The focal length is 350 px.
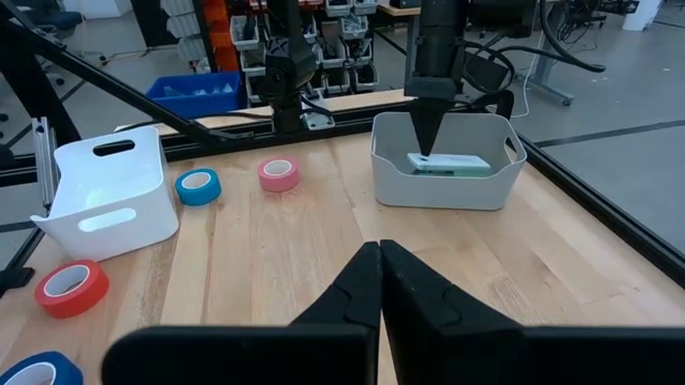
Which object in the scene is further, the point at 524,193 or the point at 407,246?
the point at 524,193

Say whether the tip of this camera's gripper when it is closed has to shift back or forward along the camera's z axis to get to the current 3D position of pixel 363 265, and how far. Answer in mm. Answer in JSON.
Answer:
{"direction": "back", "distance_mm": 25}

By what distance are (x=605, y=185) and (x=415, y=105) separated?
1.99 metres

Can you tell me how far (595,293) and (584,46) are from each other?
463.3 centimetres

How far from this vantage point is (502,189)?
0.43m

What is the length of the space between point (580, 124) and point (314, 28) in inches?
77.68

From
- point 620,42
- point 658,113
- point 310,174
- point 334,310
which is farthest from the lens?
point 620,42

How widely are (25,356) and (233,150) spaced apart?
39.1 centimetres

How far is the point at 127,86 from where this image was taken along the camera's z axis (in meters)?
0.53

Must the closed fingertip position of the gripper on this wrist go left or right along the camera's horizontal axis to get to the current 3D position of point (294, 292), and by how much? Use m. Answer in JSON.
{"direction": "left", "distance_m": 0.064}

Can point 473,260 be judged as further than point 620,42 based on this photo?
No

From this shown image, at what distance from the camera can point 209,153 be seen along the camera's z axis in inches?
24.20

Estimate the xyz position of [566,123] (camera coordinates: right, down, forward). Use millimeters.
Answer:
(1596, -508, 2461)

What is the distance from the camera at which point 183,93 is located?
2.33 meters

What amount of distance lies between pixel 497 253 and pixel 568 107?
2860 millimetres

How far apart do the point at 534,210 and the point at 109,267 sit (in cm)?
54.9

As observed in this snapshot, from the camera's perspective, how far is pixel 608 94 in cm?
281.9

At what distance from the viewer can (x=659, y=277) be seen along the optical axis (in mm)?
369

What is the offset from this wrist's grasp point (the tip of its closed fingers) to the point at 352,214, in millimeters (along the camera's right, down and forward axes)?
(1, 9, 366)

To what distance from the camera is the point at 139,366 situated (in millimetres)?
36

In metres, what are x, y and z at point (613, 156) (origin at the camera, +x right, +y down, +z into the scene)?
(1.656, -0.231, 2.104)

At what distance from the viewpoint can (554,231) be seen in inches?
17.01

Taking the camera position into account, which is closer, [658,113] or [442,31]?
[442,31]

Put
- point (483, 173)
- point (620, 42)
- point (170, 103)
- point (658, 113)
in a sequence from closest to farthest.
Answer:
1. point (483, 173)
2. point (170, 103)
3. point (658, 113)
4. point (620, 42)

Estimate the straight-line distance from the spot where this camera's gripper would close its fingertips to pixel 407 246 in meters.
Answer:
0.33

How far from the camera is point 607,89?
114.84 inches

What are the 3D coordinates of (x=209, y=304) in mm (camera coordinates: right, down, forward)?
(-144, 118, 369)
